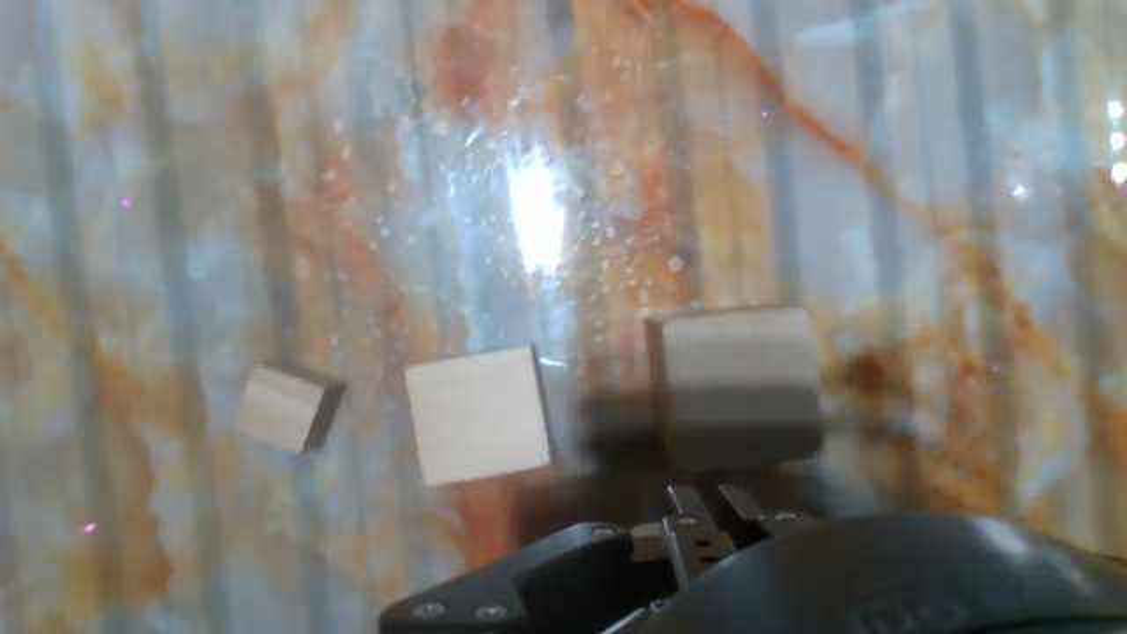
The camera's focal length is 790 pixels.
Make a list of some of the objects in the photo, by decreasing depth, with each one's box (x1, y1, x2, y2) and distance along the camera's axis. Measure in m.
1. wooden block: [236, 363, 345, 453], 0.327 m
2. wooden block: [405, 347, 549, 486], 0.311 m
3. wooden block: [648, 308, 822, 470], 0.301 m

